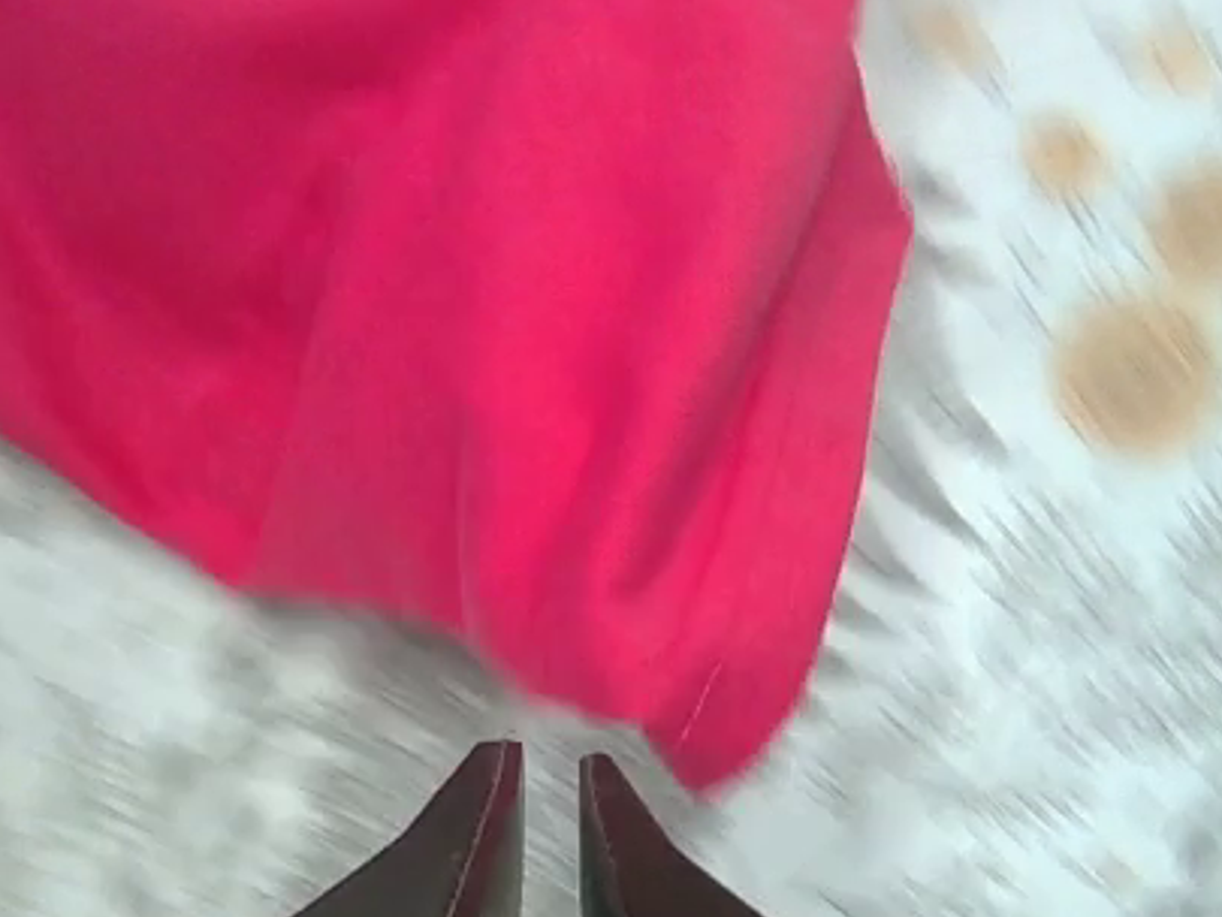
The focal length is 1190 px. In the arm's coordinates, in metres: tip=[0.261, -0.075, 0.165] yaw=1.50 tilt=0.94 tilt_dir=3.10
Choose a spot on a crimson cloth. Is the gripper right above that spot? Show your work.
Crimson cloth: at (426, 251)
Going straight down, the gripper lands at: (579, 737)
Error right in the picture ≈ -0.028 m
Error up in the picture ≈ 0.100 m
Picture right, in the arm's axes = (cos(yaw), sin(yaw)) = (cos(1.50), sin(1.50)) = (0.071, 0.997)
Picture up, in the arm's axes = (-sin(yaw), cos(yaw)) = (-0.997, 0.071)
Move = error right × picture right + error up × picture up = -0.028 × (0.071, 0.997) + 0.100 × (-0.997, 0.071) = (-0.102, -0.021) m
Goal = tip + move = (0.261, -0.075) + (-0.102, -0.021) = (0.159, -0.096) m
Length of the move = √((-0.102)² + (-0.021)²) = 0.104 m
Lined up (within 0.02 m)? 0.104 ≥ 0.02, so no
